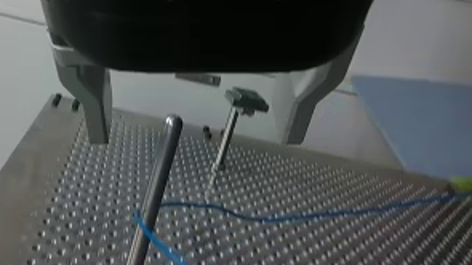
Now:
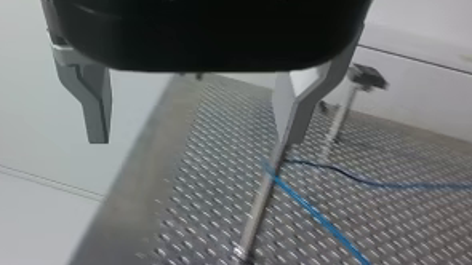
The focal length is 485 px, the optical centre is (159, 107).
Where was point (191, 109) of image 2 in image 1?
[63, 144]
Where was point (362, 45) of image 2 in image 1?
hidden
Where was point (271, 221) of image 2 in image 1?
out of view
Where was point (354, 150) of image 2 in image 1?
[240, 177]
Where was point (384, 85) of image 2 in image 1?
[266, 108]
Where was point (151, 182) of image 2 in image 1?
[4, 242]
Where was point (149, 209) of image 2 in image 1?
out of view
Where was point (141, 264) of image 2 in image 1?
out of view
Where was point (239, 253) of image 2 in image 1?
out of view
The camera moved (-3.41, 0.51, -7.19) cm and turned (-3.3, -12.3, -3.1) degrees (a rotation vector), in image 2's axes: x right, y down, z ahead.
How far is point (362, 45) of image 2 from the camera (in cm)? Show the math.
In image 1: hidden, so can't triangulate
Estimated depth ≈ 122.7 cm
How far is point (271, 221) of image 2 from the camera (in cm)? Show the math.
In image 1: out of view, so can't triangulate
Estimated depth ≈ 47.1 cm
